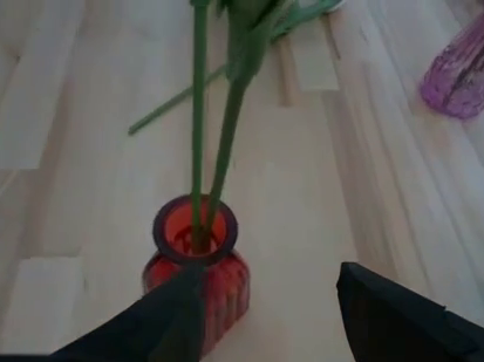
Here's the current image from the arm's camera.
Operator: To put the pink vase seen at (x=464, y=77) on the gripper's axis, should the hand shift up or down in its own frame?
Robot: To aim directly at the pink vase seen at (x=464, y=77), the end effector must shift, in its own frame, up.
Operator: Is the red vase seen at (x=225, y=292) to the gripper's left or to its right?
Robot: Measured against the claw, the red vase seen at (x=225, y=292) lies left.
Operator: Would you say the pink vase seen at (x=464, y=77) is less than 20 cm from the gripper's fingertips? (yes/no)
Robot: no
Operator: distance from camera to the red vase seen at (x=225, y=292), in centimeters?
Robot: Measured from the camera, the red vase seen at (x=225, y=292) is 20.1 cm away.
